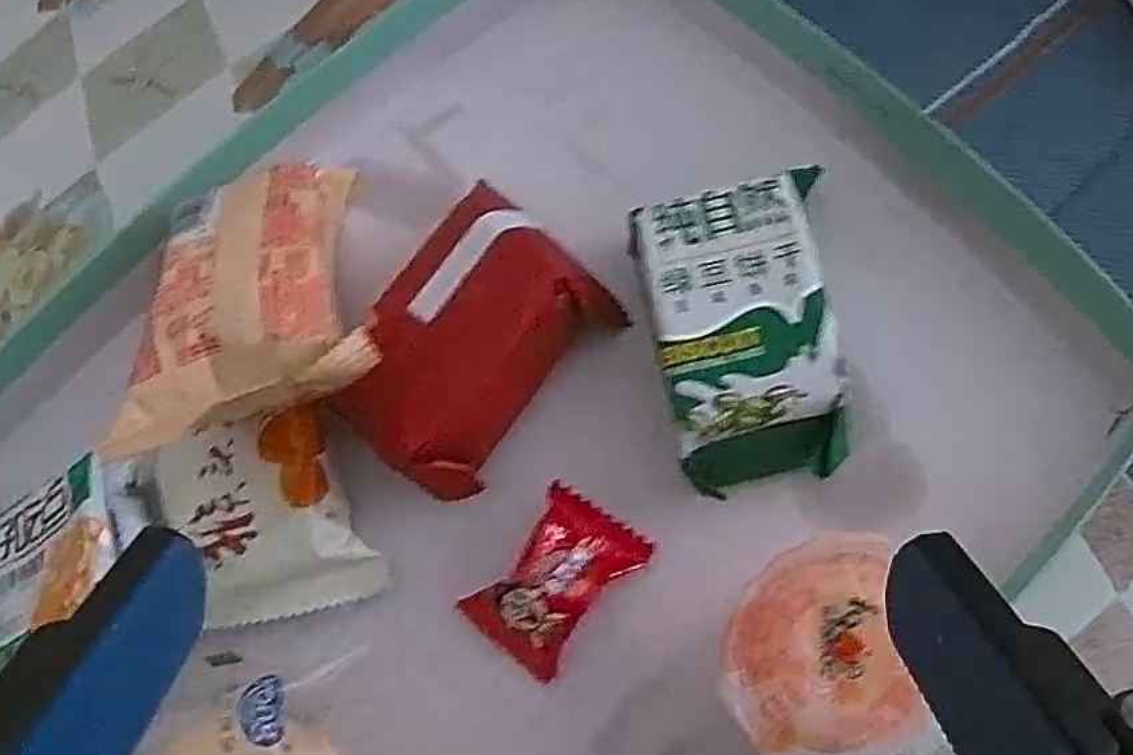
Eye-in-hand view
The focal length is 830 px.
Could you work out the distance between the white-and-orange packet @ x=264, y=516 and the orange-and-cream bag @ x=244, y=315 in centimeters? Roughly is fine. 5
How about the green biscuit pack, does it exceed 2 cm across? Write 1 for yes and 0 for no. 1
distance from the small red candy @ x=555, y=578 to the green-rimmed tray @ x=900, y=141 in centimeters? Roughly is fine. 14
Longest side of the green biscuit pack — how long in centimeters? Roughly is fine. 7
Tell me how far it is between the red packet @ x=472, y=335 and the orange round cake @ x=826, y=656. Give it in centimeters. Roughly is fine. 10
